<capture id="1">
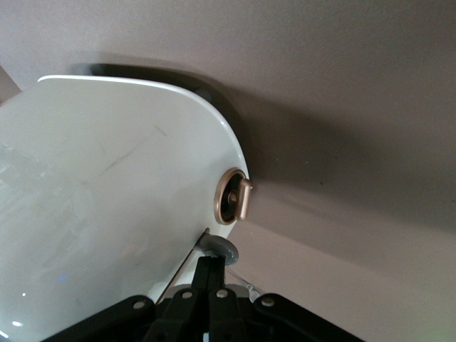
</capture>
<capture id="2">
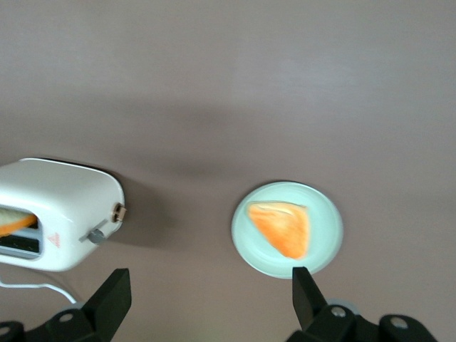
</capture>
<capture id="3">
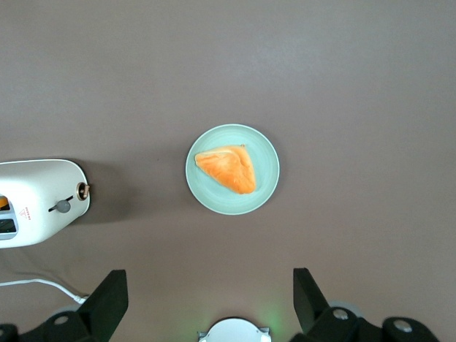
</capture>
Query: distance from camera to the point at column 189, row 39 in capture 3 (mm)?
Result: ~562 mm
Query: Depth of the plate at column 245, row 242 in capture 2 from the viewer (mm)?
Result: ~546 mm
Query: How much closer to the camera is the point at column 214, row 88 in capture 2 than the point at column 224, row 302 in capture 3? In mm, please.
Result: 228 mm
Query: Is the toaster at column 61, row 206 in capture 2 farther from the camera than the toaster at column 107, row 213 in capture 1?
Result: yep
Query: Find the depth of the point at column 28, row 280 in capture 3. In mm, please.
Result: ~702 mm
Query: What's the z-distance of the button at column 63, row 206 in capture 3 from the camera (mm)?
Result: ~509 mm
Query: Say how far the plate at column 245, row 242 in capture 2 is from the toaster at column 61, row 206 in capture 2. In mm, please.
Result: ~327 mm
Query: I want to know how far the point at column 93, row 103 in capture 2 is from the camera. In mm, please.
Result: ~513 mm
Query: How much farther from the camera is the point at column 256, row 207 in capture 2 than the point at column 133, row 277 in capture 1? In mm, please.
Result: 378 mm
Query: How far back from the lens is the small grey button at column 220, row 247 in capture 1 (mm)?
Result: ~157 mm
